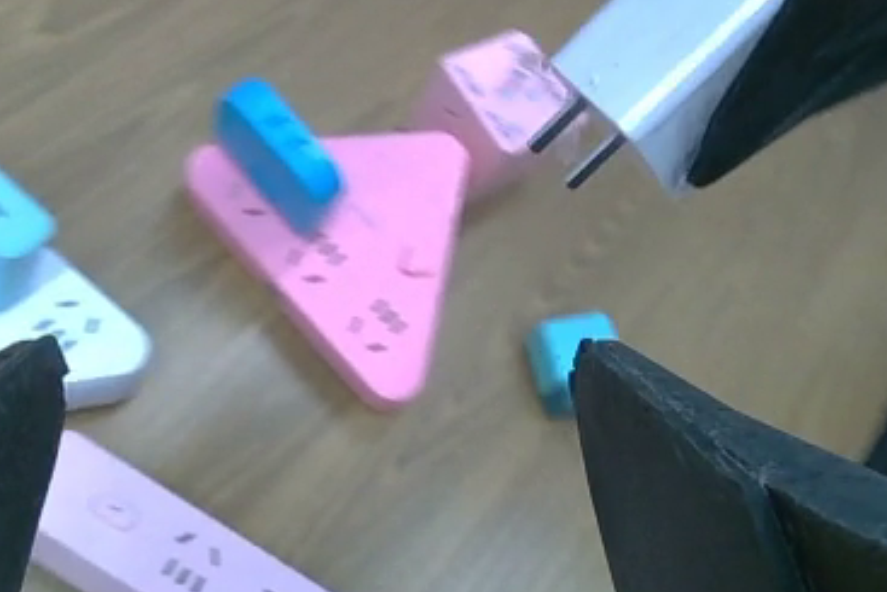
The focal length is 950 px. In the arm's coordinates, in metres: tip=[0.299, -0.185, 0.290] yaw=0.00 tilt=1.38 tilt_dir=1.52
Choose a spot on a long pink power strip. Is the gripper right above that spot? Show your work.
Long pink power strip: at (119, 537)
Going straight down, the gripper lands at: (178, 584)
Offset right in the picture ~ -0.024 m
Offset up in the picture ~ 0.016 m
Picture right, in the arm's axes = (cos(yaw), sin(yaw)) = (cos(0.00), sin(0.00)) = (1.000, 0.000)
Picture up, in the arm's axes = (-sin(yaw), cos(yaw)) = (0.000, 1.000)
Move = offset right * picture right + offset up * picture up = -0.024 * (1.000, 0.000) + 0.016 * (0.000, 1.000) = (-0.024, 0.016) m
New position = tip + move = (0.299, -0.185) + (-0.024, 0.016) = (0.275, -0.169) m
Length of the move = sqrt((-0.024)**2 + 0.016**2) = 0.029 m
Lined up (within 0.02 m)? 0.029 >= 0.02, so no
